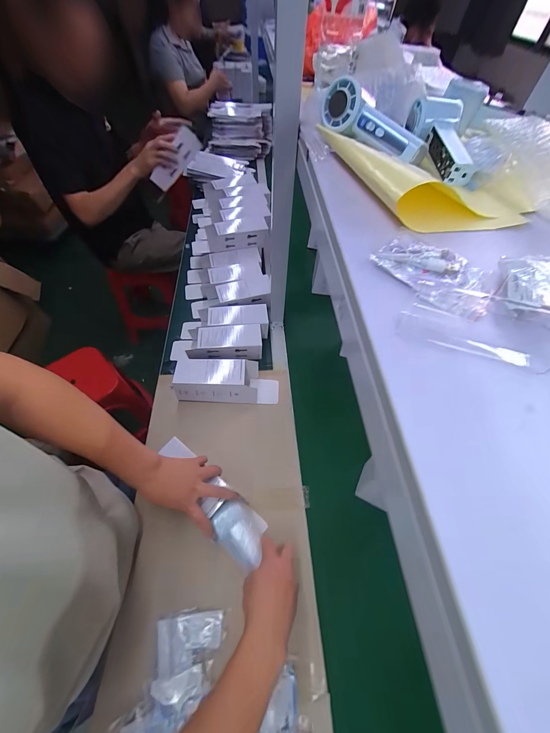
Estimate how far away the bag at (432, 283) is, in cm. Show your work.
Endpoints: (370, 256), (491, 300)
Real span: about 11.4 cm
Apparent span = sqrt((491 - 370)^2 + (300 - 256)^2) = 129 px
Focal length: about 280 px
Distance = focal length * real span / apparent span = 280 * 11.4 / 129 = 24.7 cm
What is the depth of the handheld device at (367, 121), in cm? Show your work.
Endpoints: (329, 85), (417, 165)
Real span: about 15.3 cm
Apparent span = sqrt((417 - 329)^2 + (165 - 85)^2) = 119 px
Distance = focal length * real span / apparent span = 280 * 15.3 / 119 = 36.0 cm
